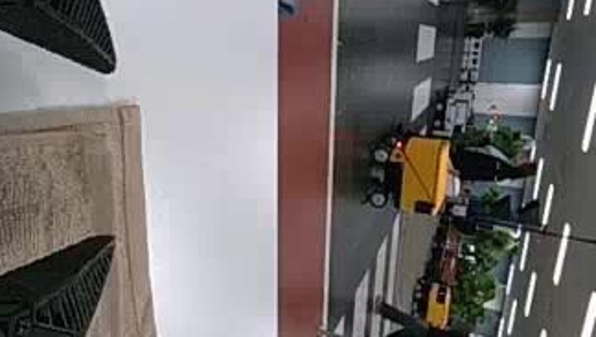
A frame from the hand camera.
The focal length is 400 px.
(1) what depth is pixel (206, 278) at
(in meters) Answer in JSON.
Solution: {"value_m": 0.322}
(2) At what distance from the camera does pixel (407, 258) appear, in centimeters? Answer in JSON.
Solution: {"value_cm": 774.1}
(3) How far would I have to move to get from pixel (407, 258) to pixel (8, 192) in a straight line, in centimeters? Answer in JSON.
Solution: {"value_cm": 805.5}
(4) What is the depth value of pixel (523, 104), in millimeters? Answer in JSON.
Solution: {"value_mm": 12881}
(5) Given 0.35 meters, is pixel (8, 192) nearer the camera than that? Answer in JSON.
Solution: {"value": true}
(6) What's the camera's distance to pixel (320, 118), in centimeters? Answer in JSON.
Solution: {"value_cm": 282.3}
